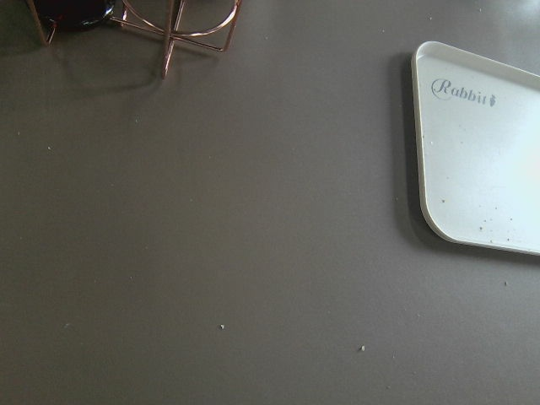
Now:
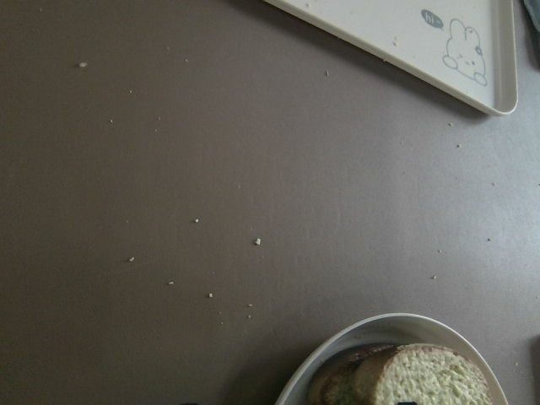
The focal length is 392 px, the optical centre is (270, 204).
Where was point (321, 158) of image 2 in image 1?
[518, 358]
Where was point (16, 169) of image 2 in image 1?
out of view
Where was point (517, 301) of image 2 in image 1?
out of view
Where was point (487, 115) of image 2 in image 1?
out of view
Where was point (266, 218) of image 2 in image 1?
out of view
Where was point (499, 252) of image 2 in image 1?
out of view
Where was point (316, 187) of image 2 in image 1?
[520, 386]
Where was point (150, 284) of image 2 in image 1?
out of view
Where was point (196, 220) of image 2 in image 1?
out of view
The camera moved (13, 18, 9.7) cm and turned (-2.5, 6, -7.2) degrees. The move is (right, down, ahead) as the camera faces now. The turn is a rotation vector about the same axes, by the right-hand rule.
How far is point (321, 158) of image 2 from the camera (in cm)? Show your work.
Same point in image 1: (518, 358)
Lens distortion: small
Without the rotation = (518, 358) rotated by (2.5, -6, 7.2) degrees = (442, 356)
Shift in y = 356 - 158 = 198 px
Pixels from centre = 356 - 204 = 152 px
Depth = (focal length * move down - pixels from centre * move ahead) / shift = (392 * 18 - 152 * 9.7) / 198 = (7056 - 1474.4) / 198 = 5581.6 / 198 = 28.2 cm
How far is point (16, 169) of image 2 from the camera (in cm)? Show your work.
Same point in image 1: out of view, so can't triangulate
Depth ~ 19.5 cm
